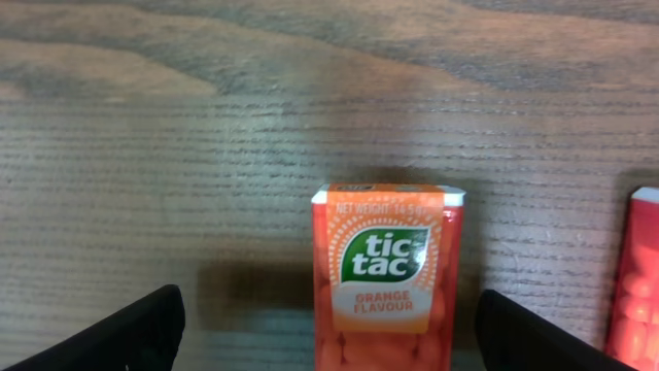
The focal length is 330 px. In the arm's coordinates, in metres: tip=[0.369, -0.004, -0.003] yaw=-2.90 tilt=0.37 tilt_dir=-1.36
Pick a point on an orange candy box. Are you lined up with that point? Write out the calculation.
Orange candy box: pixel (386, 272)
Going straight down, the gripper lands at: (323, 309)
Offset right in the image ~ 0.016 m
Offset up in the image ~ 0.017 m
Image right, in the arm's axes = (cos(yaw), sin(yaw)) = (cos(-2.90), sin(-2.90)) = (-0.971, -0.239)
Image up, in the arm's axes = (-sin(yaw), cos(yaw)) = (0.239, -0.971)
Move = offset right * image right + offset up * image up = 0.016 * (-0.971, -0.239) + 0.017 * (0.239, -0.971) = (-0.011, -0.020) m
Goal = tip + move = (0.369, -0.004) + (-0.011, -0.020) = (0.358, -0.024) m
Distance to move = sqrt((-0.011)**2 + (-0.020)**2) = 0.023 m
Lined up (within 0.02 m)? 0.023 >= 0.02, so no
